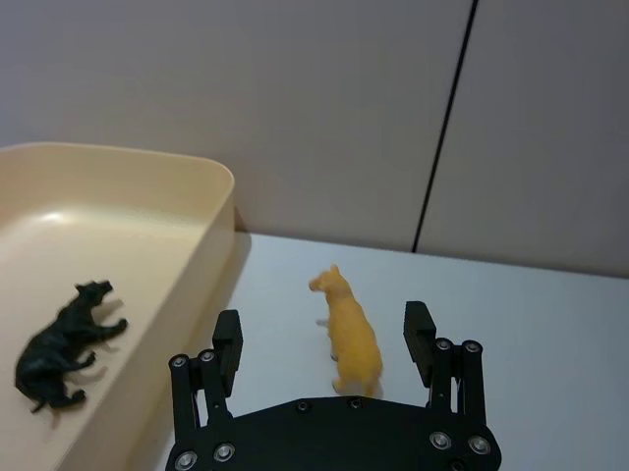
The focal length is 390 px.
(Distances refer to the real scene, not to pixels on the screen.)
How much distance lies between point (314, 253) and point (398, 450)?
0.298 m

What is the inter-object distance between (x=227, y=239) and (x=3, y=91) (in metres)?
0.259

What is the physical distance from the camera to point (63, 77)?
34.7 centimetres

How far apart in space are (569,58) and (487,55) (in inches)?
2.40

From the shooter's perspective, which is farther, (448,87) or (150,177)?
(150,177)

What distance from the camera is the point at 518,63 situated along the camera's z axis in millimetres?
300

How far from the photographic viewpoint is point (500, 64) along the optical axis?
30.2 centimetres

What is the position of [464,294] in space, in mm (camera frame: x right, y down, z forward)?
(140, 56, 365)

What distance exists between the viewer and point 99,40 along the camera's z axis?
0.324 m

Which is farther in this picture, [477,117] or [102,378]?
[477,117]

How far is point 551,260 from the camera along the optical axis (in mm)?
404

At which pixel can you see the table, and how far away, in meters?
[549, 324], 0.344 meters

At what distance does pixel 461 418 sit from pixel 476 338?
0.241 metres

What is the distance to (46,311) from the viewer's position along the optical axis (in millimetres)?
320

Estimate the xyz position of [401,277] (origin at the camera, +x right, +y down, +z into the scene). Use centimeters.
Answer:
(8.3, 4.1, 37.8)

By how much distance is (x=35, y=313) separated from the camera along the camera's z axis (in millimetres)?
318

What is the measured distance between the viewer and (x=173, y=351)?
26.4 centimetres

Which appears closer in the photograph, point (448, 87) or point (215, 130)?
point (448, 87)
